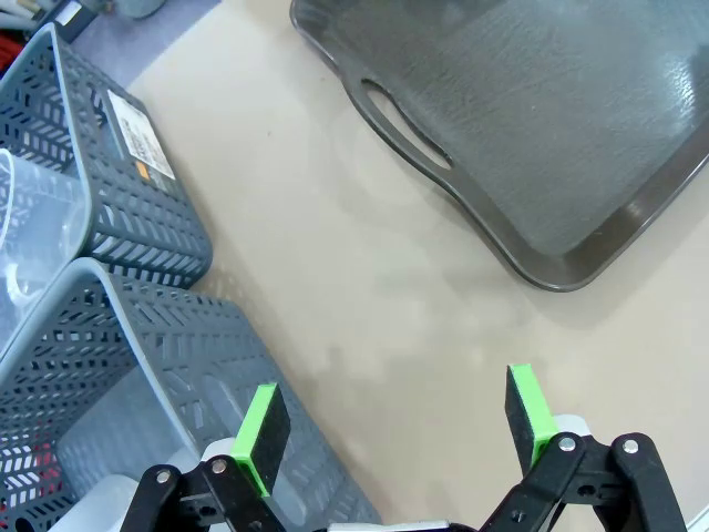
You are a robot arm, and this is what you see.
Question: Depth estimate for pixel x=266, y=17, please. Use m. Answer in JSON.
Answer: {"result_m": 0.296}

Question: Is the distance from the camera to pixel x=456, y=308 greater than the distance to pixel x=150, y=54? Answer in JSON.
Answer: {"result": false}

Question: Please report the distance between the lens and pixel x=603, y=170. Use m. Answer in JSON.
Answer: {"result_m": 0.220}

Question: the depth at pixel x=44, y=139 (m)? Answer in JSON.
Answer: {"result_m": 0.284}

